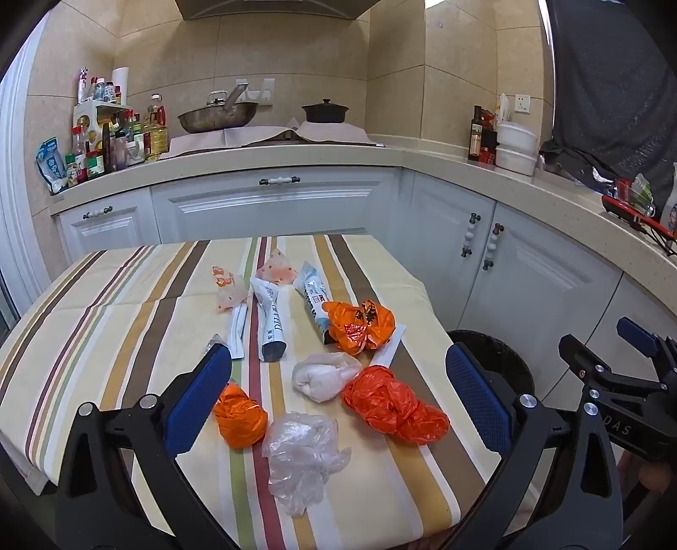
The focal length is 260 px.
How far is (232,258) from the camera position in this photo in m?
0.448

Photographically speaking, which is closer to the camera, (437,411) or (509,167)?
(437,411)

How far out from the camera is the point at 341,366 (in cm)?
21.0

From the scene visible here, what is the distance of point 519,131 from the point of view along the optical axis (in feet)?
2.253

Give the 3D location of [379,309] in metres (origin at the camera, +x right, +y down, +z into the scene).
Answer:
(0.043, 0.040, 0.284)

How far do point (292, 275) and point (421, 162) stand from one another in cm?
57.1

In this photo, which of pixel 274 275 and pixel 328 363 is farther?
pixel 274 275

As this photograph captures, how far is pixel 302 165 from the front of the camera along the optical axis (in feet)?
2.341

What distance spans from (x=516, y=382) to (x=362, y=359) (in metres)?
0.438

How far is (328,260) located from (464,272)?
1.341ft

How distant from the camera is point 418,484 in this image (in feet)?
0.475

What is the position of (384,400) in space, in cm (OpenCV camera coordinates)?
(3.3, 9.3, 17.3)

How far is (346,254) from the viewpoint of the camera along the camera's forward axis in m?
0.481

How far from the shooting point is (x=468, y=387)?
0.267 ft

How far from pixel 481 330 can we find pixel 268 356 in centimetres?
58.5

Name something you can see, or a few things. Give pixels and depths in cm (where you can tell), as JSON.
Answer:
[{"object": "small silver foil scrap", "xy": [214, 340]}, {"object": "white bag", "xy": [324, 374], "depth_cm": 20.3}, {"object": "bigger crumpled orange bag", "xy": [394, 408], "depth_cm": 16.9}, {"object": "knotted orange bag", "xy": [239, 416], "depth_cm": 15.8}, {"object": "clear plastic bag", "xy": [303, 459]}, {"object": "white paper sleeve", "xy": [392, 342]}]

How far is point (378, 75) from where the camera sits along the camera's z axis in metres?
1.010

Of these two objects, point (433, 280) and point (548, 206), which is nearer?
point (548, 206)
